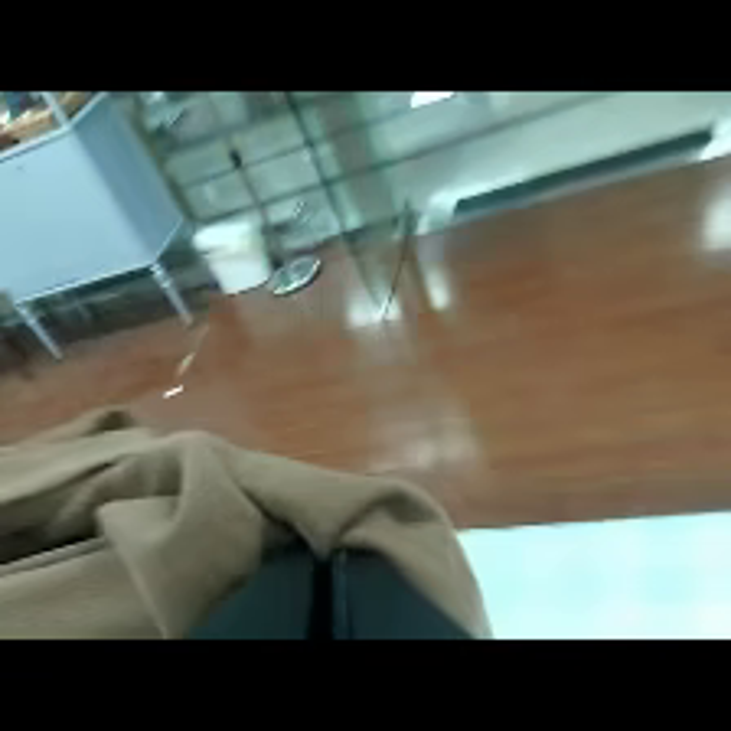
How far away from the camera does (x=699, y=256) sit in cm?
265.4

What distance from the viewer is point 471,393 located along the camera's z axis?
8.591ft

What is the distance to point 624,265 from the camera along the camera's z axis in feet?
9.201

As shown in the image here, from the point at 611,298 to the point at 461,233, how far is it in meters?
1.040

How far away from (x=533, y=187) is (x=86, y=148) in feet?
6.815

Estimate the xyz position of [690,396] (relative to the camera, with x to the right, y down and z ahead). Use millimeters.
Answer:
(1075, -35, 2168)

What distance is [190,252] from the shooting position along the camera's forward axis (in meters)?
4.154

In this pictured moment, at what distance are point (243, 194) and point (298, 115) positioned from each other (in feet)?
1.745

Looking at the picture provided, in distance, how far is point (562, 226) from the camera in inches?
126.20

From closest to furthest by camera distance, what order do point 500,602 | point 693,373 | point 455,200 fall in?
point 500,602 → point 693,373 → point 455,200

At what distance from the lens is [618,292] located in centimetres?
269.7

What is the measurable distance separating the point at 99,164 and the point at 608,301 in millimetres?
2207

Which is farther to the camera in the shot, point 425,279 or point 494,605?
point 425,279

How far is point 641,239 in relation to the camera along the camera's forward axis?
289.4 centimetres

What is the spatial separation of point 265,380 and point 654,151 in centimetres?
204.0

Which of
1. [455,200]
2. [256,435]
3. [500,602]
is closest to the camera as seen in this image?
[500,602]

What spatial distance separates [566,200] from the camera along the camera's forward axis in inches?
132.52

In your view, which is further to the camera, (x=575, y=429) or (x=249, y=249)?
(x=249, y=249)

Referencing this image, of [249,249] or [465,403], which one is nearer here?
[465,403]

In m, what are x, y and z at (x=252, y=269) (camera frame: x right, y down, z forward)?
(-0.364, -0.778, 4.169)

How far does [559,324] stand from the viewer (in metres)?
2.698

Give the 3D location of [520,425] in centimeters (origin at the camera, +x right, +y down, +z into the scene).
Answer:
(64.5, 5.5, 238.8)

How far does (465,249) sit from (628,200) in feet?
2.306
